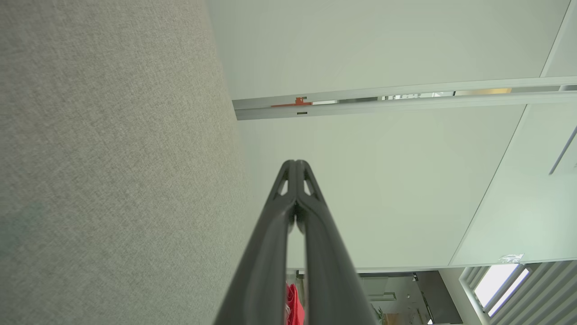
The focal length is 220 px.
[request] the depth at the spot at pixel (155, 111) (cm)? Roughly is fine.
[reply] That's 21 cm.
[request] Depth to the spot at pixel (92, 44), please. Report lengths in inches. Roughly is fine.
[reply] Looks like 6 in.
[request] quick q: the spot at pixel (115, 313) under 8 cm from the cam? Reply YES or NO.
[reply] NO
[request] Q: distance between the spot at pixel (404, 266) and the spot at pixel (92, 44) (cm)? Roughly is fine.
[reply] Around 145 cm.
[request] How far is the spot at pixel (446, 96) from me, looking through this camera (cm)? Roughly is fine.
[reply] The camera is 69 cm from the spot at pixel (446, 96).
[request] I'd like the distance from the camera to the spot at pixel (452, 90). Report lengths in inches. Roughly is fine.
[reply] About 26 in.
